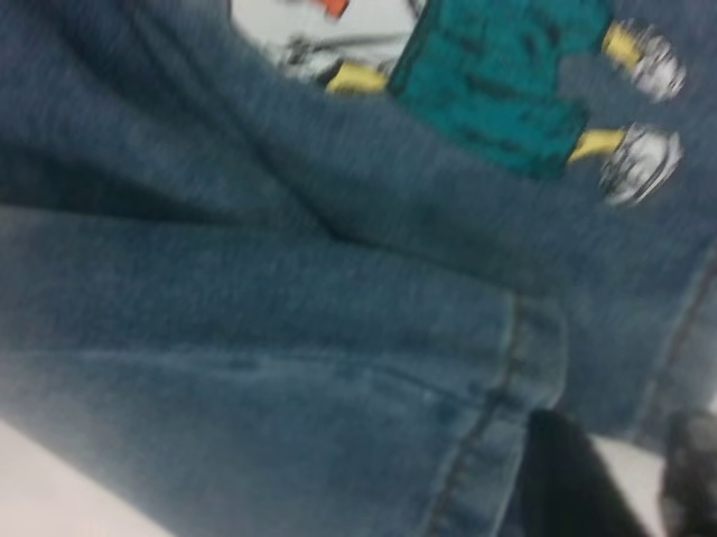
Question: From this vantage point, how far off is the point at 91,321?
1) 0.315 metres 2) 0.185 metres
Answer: 2) 0.185 metres

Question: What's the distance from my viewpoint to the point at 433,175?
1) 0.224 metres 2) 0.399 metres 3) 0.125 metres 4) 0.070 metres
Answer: 1) 0.224 metres

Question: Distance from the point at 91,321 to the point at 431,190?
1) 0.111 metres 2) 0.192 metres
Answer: 1) 0.111 metres

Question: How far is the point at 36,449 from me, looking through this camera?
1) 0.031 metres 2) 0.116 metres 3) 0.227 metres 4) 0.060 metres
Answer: 3) 0.227 metres

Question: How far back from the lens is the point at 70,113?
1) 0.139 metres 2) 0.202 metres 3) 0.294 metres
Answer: 2) 0.202 metres

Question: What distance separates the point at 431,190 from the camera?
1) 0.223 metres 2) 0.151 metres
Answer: 1) 0.223 metres

